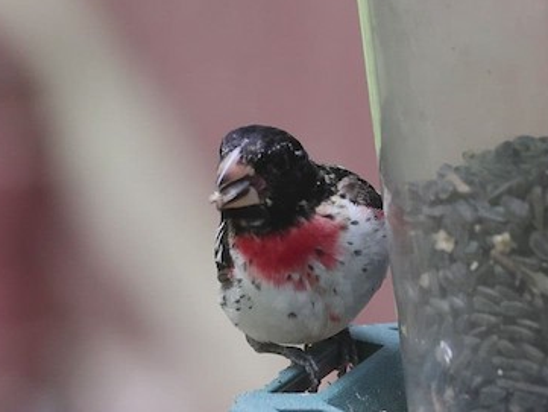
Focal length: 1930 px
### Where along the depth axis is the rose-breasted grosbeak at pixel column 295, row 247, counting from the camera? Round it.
97 cm

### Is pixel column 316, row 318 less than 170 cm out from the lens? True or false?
True

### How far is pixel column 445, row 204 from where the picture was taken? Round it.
79 cm

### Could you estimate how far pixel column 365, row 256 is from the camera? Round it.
98 cm

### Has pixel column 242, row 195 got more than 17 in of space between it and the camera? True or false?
True

